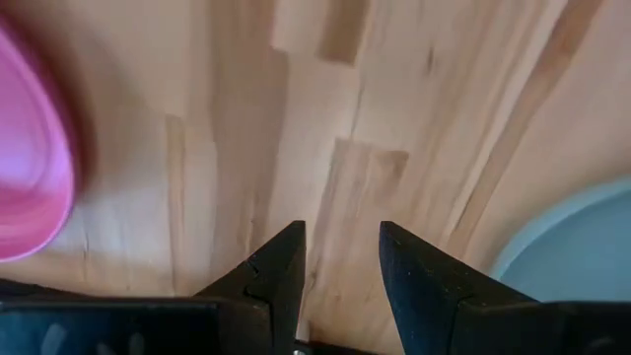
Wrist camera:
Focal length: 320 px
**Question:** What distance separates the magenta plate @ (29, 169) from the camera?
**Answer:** 8.0 in

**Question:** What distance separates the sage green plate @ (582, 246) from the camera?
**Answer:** 8.1 in

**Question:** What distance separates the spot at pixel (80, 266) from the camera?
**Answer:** 9.8 in

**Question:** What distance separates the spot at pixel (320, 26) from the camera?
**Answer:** 6.3 in

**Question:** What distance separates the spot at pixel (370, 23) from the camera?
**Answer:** 6.2 in

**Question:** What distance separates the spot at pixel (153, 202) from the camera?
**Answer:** 8.5 in

